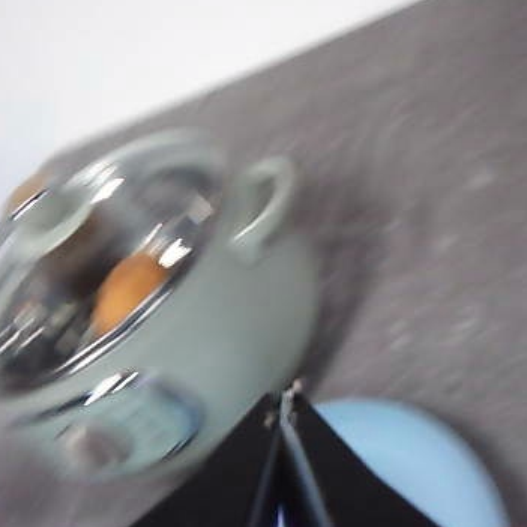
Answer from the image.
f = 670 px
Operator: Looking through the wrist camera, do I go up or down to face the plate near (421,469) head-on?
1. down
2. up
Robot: 1
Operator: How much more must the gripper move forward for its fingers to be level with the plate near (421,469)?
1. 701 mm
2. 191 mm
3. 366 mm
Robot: 2
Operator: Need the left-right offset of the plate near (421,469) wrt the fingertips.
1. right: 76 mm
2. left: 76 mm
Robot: 1
